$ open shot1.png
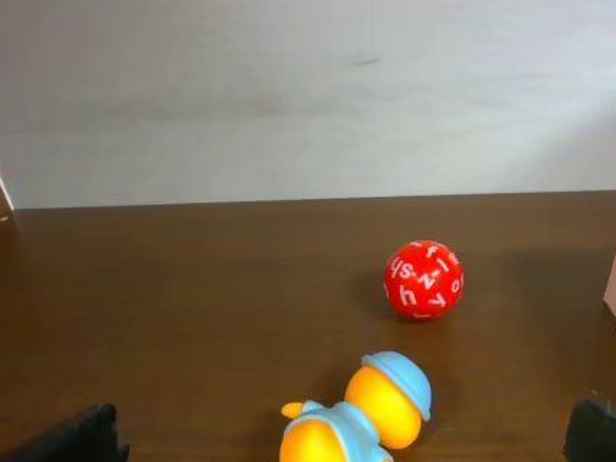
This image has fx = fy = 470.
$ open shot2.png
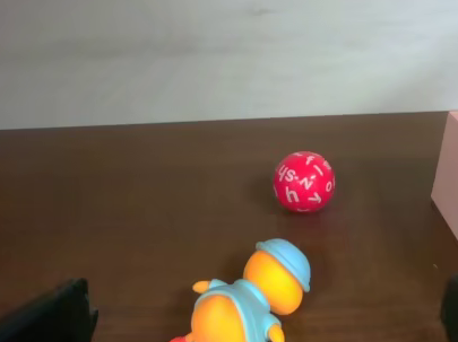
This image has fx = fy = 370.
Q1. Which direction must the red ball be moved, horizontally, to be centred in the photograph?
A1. Left

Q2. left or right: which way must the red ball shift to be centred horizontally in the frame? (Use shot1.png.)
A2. Left

